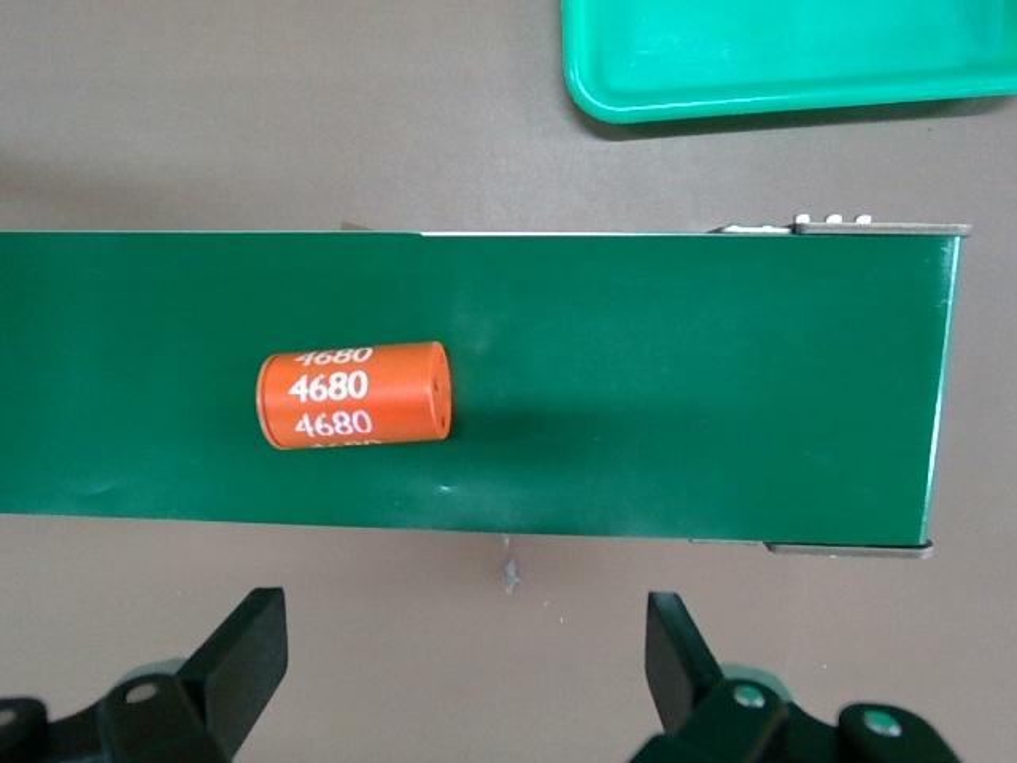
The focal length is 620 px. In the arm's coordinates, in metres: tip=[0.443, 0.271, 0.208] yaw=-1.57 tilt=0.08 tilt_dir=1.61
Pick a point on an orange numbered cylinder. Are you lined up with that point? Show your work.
Orange numbered cylinder: pixel (356, 396)
Going straight down, the gripper lands at: (511, 468)
Offset right in the picture: about -0.063 m
Offset up in the picture: about 0.043 m
Picture right, in the arm's axes = (cos(yaw), sin(yaw)) = (cos(-1.57), sin(-1.57)) = (0.001, -1.000)
Picture up, in the arm's axes = (-sin(yaw), cos(yaw)) = (1.000, 0.001)
Move = offset right * picture right + offset up * picture up = -0.063 * (0.001, -1.000) + 0.043 * (1.000, 0.001) = (0.043, 0.063) m
Goal = tip + move = (0.443, 0.271) + (0.043, 0.063) = (0.486, 0.334) m
Length of the move = sqrt(0.043^2 + 0.063^2) = 0.076 m
Lined up (within 0.02 m)? 0.076 >= 0.02, so no
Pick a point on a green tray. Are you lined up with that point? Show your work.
Green tray: pixel (793, 65)
Going straight down, the gripper lands at: (511, 468)
Offset right in the picture: about 0.153 m
Offset up in the picture: about 0.210 m
Picture right, in the arm's axes = (cos(yaw), sin(yaw)) = (cos(-1.57), sin(-1.57)) = (0.001, -1.000)
Picture up, in the arm's axes = (-sin(yaw), cos(yaw)) = (1.000, 0.001)
Move = offset right * picture right + offset up * picture up = 0.153 * (0.001, -1.000) + 0.210 * (1.000, 0.001) = (0.210, -0.153) m
Goal = tip + move = (0.443, 0.271) + (0.210, -0.153) = (0.653, 0.118) m
Length of the move = sqrt(0.210^2 + (-0.153)^2) = 0.260 m
Lined up (within 0.02 m)? 0.260 >= 0.02, so no
